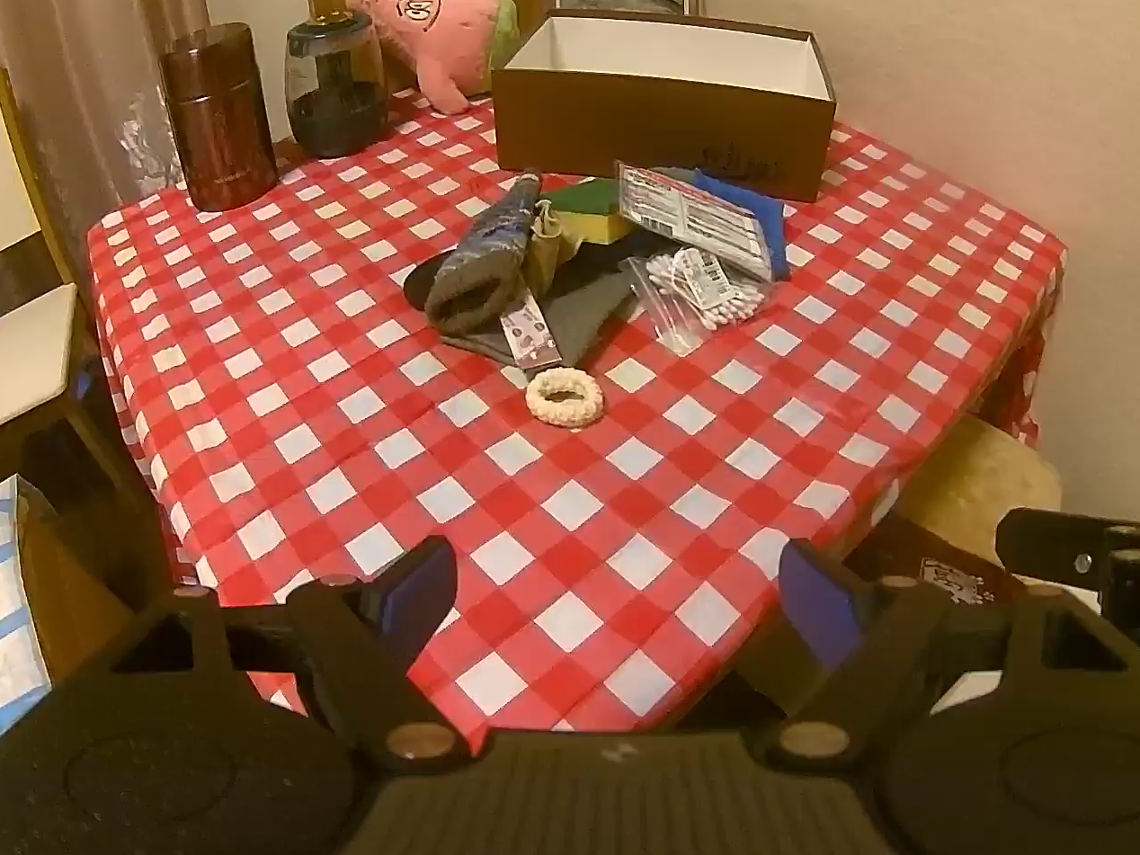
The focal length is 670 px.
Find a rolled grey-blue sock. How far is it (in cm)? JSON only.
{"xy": [482, 264], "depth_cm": 45.6}
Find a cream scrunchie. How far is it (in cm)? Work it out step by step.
Position in the image: (563, 399)
Endpoints: (525, 398), (604, 398)
Apparent size = 604 - 525 = 79 px
Actual size ~ 5.2 cm
Distance = focal length * actual size / apparent size = 670 * 5.2 / 79 = 44.1 cm
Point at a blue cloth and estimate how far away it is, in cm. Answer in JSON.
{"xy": [759, 215], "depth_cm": 60.2}
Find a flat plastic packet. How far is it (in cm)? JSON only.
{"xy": [696, 219], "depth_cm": 53.7}
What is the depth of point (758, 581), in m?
0.36
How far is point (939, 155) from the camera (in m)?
0.73
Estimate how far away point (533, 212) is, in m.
0.49
